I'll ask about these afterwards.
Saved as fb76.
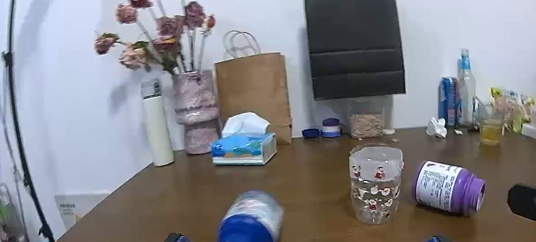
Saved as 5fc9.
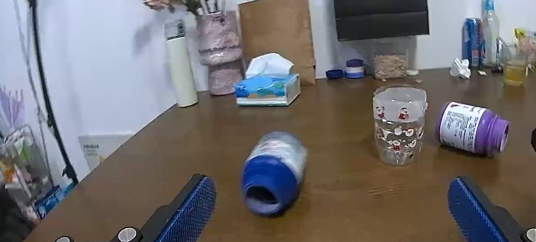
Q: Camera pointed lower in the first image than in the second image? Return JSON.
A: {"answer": "no"}
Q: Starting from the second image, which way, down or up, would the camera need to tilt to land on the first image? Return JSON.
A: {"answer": "up"}
